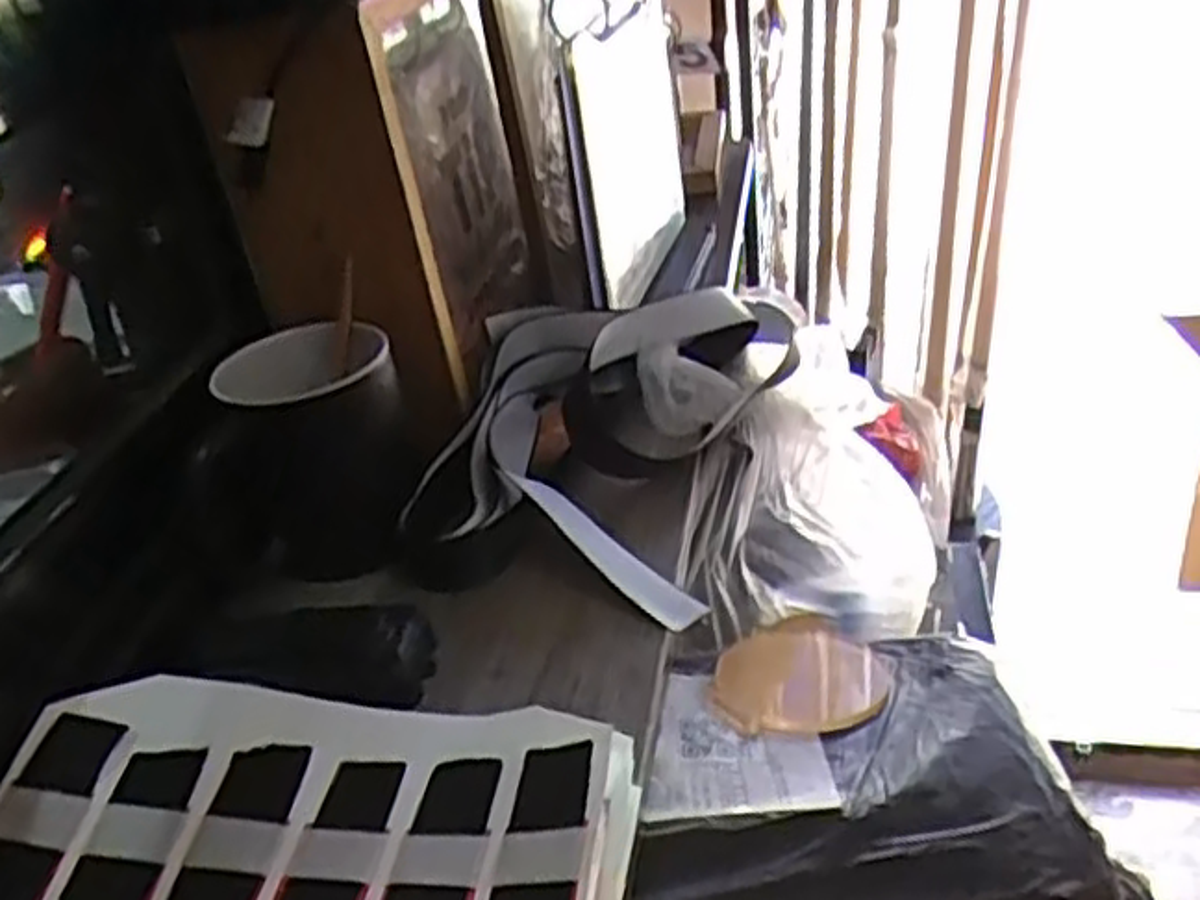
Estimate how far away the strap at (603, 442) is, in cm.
57.9
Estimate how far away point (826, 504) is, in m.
0.575
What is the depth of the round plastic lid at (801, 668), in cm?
49.2
